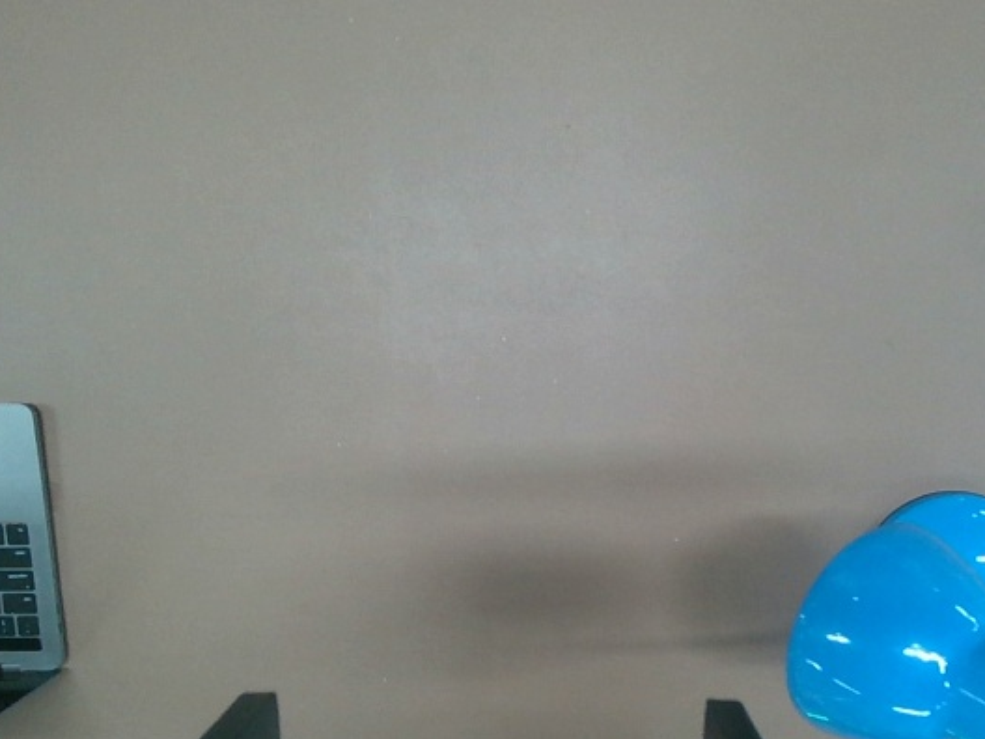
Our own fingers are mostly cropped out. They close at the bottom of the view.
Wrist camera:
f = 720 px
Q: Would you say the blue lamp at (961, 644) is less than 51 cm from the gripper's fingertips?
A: Yes
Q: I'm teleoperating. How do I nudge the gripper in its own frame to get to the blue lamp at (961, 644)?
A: Right 19.7 cm; down 4.4 cm; forward 14.9 cm
